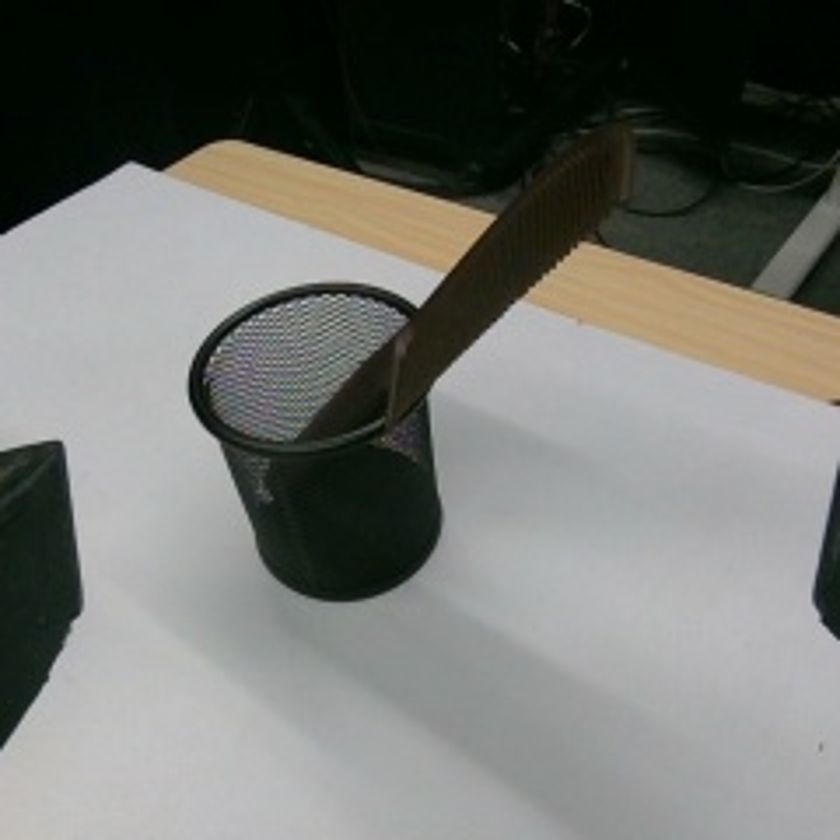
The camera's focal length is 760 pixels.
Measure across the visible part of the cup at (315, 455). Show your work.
Physical size ≈ 12.7 cm
Edge pixels: (293, 287), (334, 599)
Apparent size = sqrt((334 - 293)^2 + (599 - 287)^2) = 315 px
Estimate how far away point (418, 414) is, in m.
0.269
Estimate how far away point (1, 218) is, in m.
1.297
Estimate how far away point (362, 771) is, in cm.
26.5
